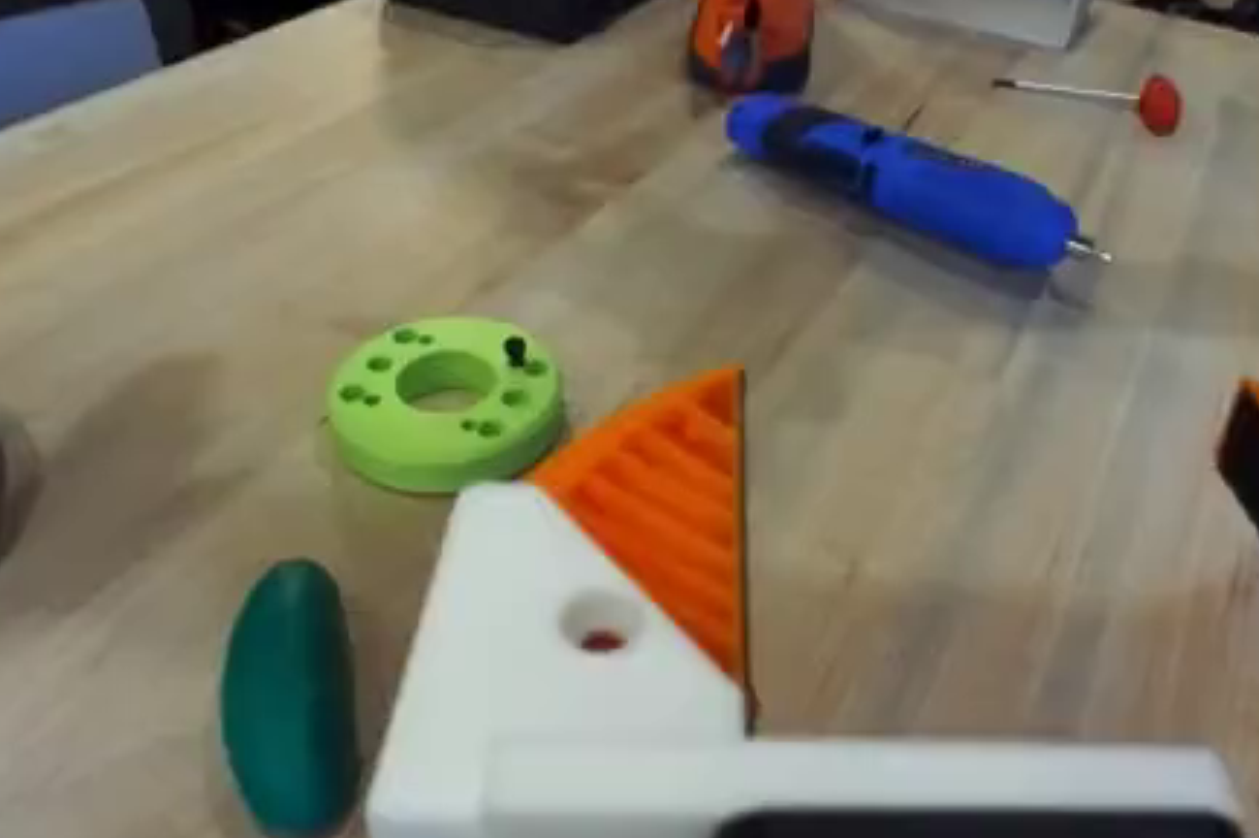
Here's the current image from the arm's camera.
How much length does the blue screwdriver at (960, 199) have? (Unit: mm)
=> 223 millimetres
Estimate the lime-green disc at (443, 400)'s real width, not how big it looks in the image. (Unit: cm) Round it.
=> 9 centimetres
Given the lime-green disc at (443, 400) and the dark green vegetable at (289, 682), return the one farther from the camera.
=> the lime-green disc
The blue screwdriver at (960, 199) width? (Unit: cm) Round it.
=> 4 centimetres
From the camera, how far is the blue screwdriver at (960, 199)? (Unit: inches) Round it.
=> 21 inches
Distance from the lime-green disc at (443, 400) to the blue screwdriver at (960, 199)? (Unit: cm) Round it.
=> 27 centimetres
